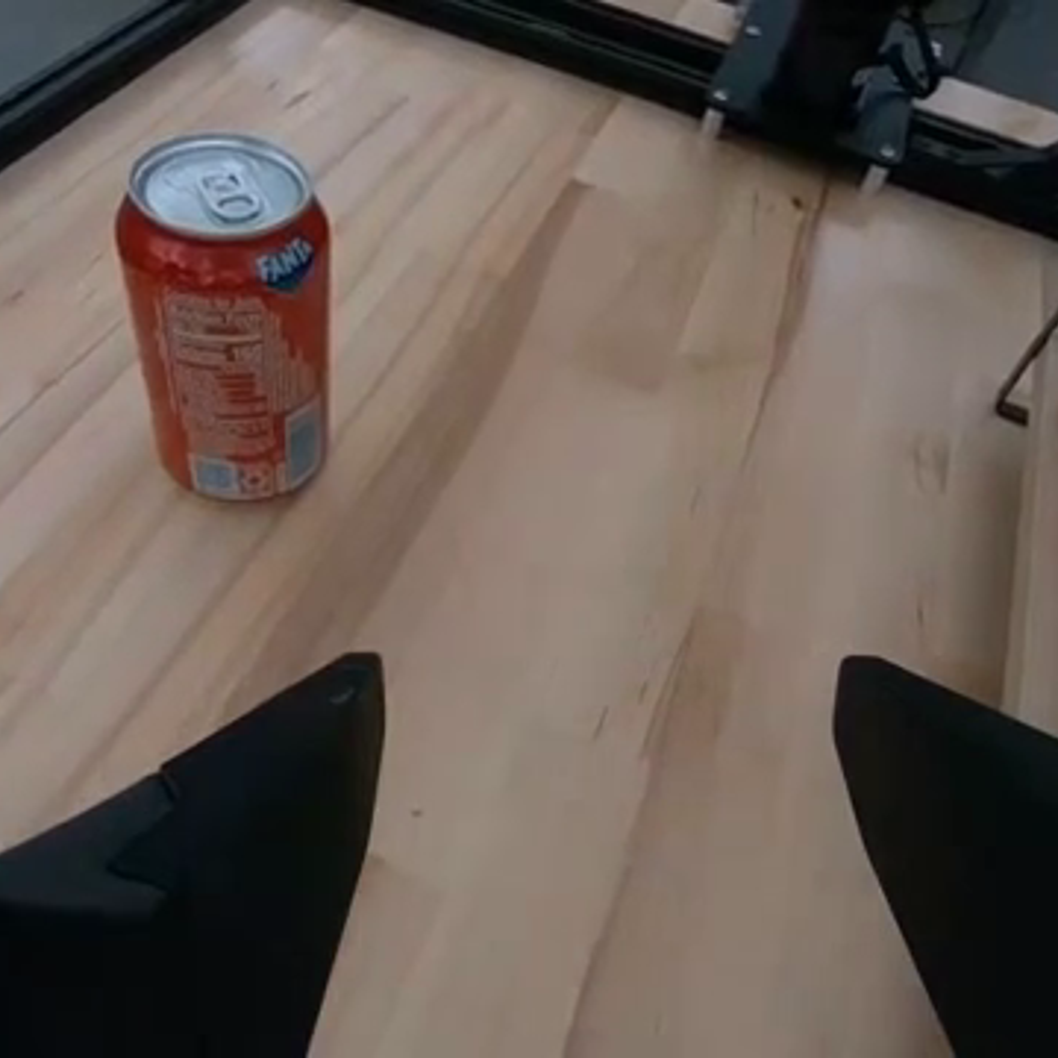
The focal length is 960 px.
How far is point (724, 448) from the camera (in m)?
0.430
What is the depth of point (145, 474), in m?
0.367
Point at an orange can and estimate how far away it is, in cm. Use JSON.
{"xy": [227, 315], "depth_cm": 28.8}
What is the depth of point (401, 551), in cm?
36.5
